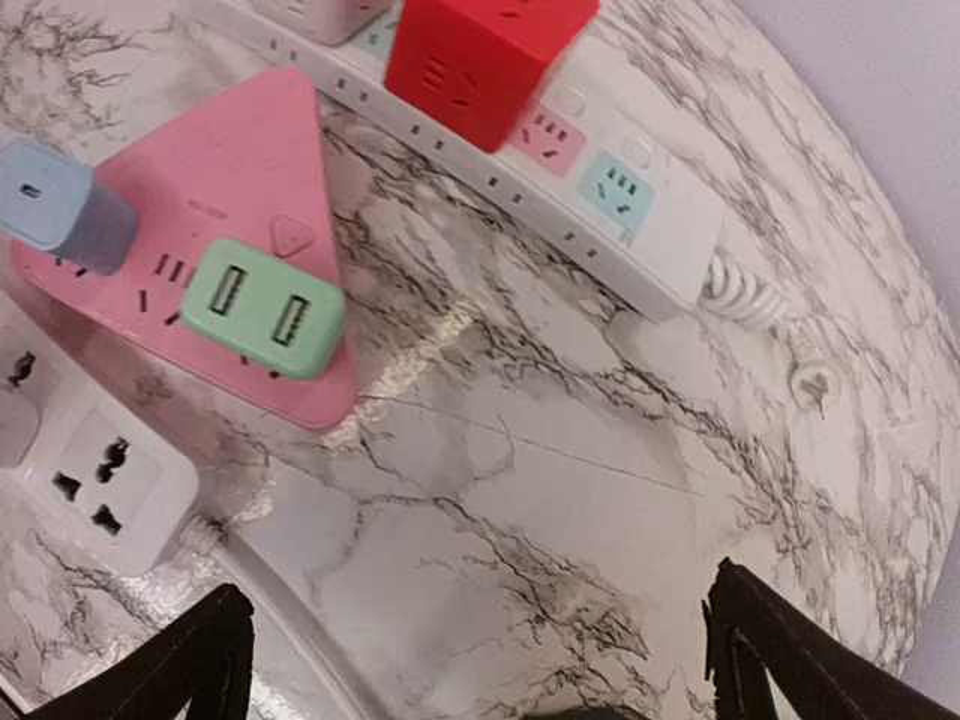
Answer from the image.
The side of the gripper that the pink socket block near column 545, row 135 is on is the right.
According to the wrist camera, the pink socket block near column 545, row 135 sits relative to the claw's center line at 8.2 centimetres up.
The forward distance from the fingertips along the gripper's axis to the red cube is 13.3 centimetres.
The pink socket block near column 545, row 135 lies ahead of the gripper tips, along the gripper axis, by 17.9 centimetres.
